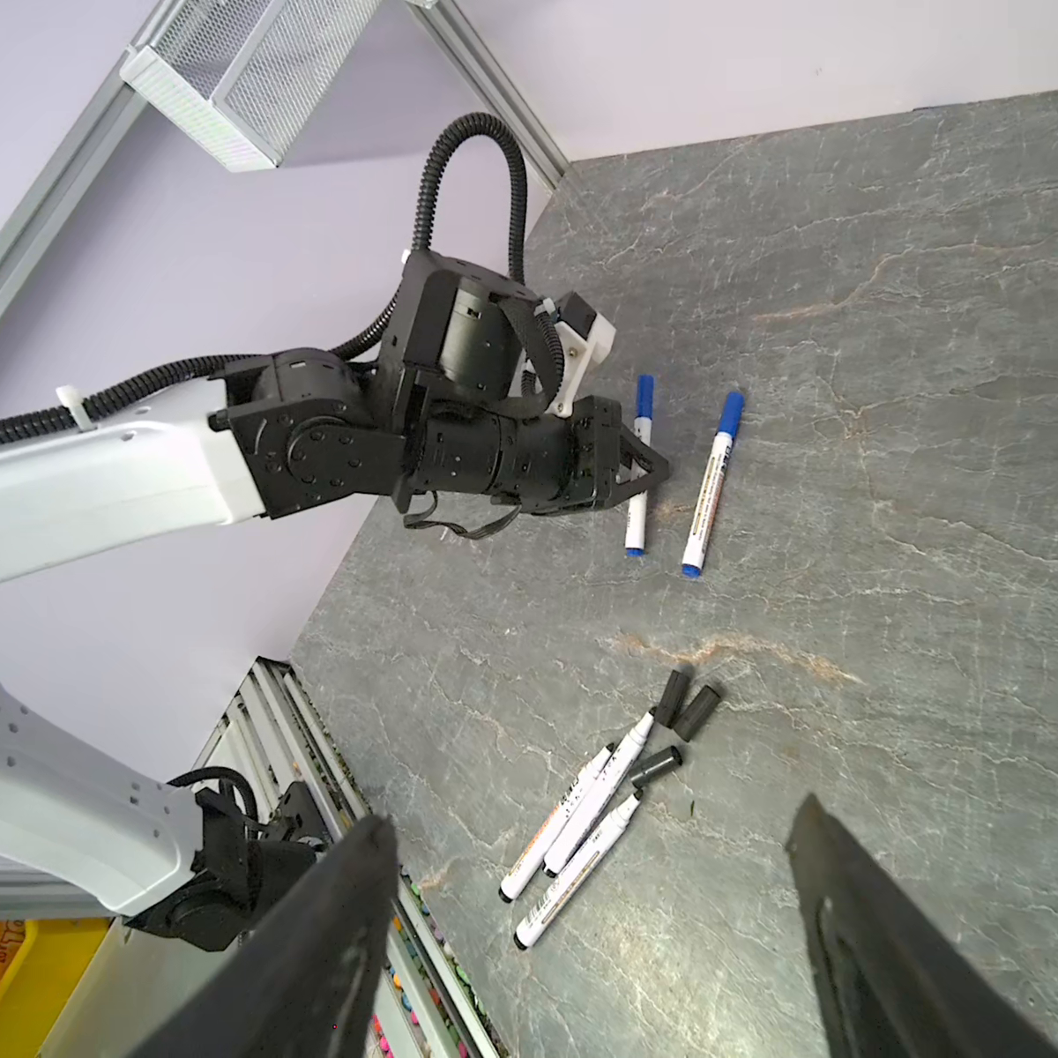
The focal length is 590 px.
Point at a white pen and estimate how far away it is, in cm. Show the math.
Location: (616, 821)
Opposite edges: (516, 946), (640, 791)
Size in pixels = sqrt((640 - 516)^2 + (946 - 791)^2) = 198 px
Physical size: about 12.7 cm
Depth = focal length * physical size / size in pixels = 590 * 12.7 / 198 = 37.8 cm
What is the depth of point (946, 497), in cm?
34.7
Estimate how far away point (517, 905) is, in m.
0.410
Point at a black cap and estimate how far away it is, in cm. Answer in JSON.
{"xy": [681, 674], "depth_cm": 39.6}
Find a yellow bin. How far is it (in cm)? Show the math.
Location: (17, 1019)
Opposite edges: (5, 974), (64, 1004)
Size in pixels = sqrt((64 - 5)^2 + (1004 - 974)^2) = 66 px
Physical size: about 7.4 cm
Depth = focal length * physical size / size in pixels = 590 * 7.4 / 66 = 66.2 cm
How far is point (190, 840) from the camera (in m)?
0.406
